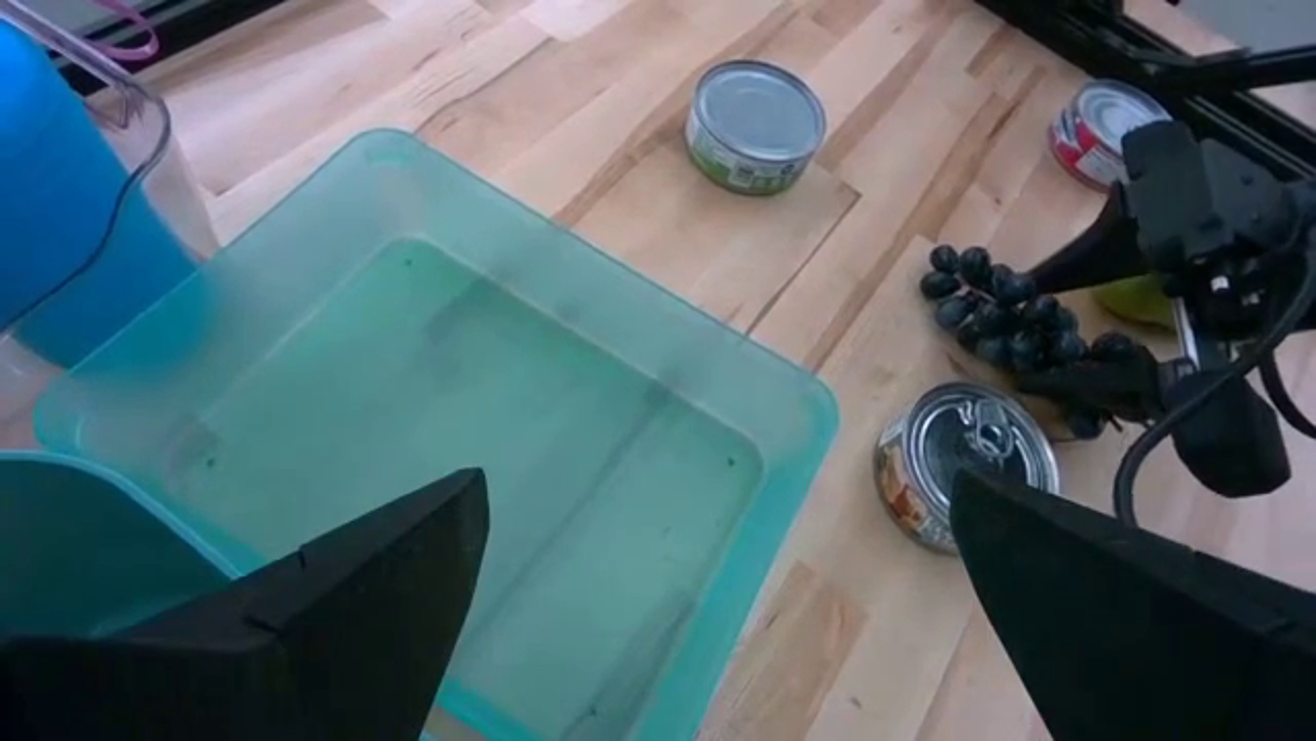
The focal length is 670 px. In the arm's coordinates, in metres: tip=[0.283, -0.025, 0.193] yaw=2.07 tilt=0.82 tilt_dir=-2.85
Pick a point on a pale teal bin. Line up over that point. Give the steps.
Pale teal bin: at (473, 412)
Spot straight below the gripper: (588, 623)
Offset right in the picture ≈ -0.061 m
Offset up in the picture ≈ 0.096 m
Picture right, in the arm's axes = (cos(yaw), sin(yaw)) = (cos(2.07), sin(2.07)) = (-0.479, 0.878)
Picture up, in the arm's axes = (-sin(yaw), cos(yaw)) = (-0.878, -0.479)
Move = offset right × picture right + offset up × picture up = -0.061 × (-0.479, 0.878) + 0.096 × (-0.878, -0.479) = (-0.055, -0.100) m
Goal = tip + move = (0.283, -0.025) + (-0.055, -0.100) = (0.228, -0.125) m
Distance to move = √((-0.055)² + (-0.100)²) = 0.114 m
Lined up to begin with (within 0.02 m)? 0.114 ≥ 0.02, so no
